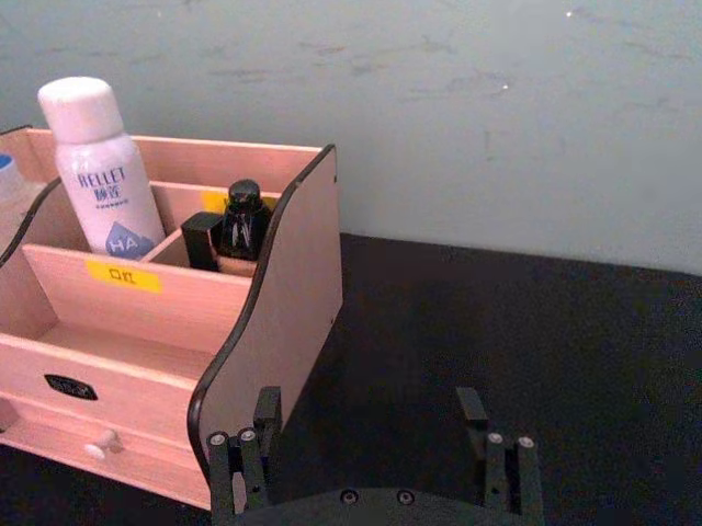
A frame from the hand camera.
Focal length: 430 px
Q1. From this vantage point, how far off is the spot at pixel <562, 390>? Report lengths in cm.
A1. 28.6

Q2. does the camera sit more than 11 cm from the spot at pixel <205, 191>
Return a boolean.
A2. True

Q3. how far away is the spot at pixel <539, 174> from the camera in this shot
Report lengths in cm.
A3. 38.2

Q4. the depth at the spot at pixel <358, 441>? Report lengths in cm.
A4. 25.9

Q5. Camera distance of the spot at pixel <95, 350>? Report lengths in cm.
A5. 27.1

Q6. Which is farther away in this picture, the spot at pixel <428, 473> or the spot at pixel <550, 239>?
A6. spot at pixel <550, 239>

